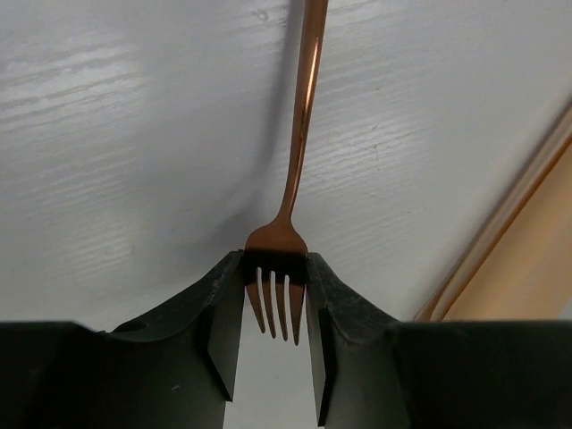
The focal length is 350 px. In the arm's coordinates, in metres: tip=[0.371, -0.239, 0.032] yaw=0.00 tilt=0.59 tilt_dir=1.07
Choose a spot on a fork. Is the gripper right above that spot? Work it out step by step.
Fork: at (274, 249)
Going straight down, the gripper lands at: (274, 257)
Offset right in the image ≈ -0.003 m
Offset up in the image ≈ 0.008 m
Image right, in the arm's axes = (cos(yaw), sin(yaw)) = (cos(0.00), sin(0.00)) = (1.000, 0.000)
Image up, in the arm's axes = (-sin(yaw), cos(yaw)) = (0.000, 1.000)
Move = offset right × image right + offset up × image up = -0.003 × (1.000, 0.000) + 0.008 × (0.000, 1.000) = (-0.003, 0.008) m
New position = tip + move = (0.371, -0.239) + (-0.003, 0.008) = (0.368, -0.231) m
Length of the move = √((-0.003)² + 0.008²) = 0.009 m
Lined up (within 0.02 m)? 0.009 < 0.02, so yes
